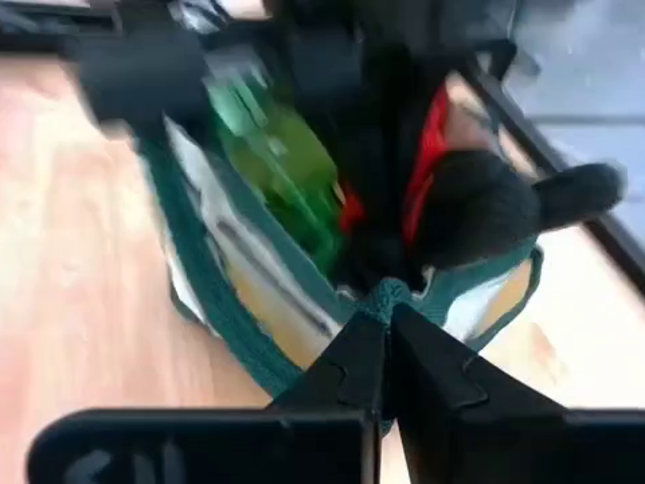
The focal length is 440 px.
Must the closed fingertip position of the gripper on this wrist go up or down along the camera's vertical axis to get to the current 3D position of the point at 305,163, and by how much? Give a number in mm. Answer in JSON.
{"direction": "up", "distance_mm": 49}

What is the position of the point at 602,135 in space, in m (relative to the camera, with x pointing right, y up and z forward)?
(1.513, 0.577, 2.274)

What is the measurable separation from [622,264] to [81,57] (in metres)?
0.415

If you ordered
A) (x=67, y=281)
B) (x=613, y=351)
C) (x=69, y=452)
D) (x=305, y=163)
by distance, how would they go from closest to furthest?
(x=69, y=452) < (x=305, y=163) < (x=67, y=281) < (x=613, y=351)

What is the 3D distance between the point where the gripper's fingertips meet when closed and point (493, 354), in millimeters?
216

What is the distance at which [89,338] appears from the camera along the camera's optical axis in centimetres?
25.2

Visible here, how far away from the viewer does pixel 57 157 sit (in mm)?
337

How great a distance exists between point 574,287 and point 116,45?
0.357 m

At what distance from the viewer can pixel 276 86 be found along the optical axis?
0.151 metres

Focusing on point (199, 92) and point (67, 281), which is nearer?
point (199, 92)

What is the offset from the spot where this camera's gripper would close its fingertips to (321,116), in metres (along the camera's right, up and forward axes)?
(-0.015, 0.063, 0.043)

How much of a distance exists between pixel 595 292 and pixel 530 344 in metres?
0.094

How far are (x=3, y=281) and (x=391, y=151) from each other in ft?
0.814

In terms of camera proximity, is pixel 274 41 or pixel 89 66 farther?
pixel 274 41

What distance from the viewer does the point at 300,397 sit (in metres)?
0.061

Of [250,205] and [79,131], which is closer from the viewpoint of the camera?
[250,205]

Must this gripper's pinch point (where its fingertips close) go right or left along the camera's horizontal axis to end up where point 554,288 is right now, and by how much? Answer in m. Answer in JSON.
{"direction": "right", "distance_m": 0.171}

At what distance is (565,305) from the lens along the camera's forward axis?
1.081ft

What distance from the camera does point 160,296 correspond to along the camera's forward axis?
0.277 metres

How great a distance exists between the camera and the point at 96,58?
0.119m

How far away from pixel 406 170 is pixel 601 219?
1.060 feet

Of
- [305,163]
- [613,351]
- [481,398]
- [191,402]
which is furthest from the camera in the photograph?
[613,351]

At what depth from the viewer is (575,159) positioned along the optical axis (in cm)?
207.0

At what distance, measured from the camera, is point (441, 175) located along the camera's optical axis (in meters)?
0.146

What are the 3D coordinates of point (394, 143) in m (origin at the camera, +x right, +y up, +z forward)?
(0.026, 0.035, 0.154)

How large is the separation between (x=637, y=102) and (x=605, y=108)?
1.071ft

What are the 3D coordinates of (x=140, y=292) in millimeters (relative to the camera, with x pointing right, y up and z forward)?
(-113, -31, 276)
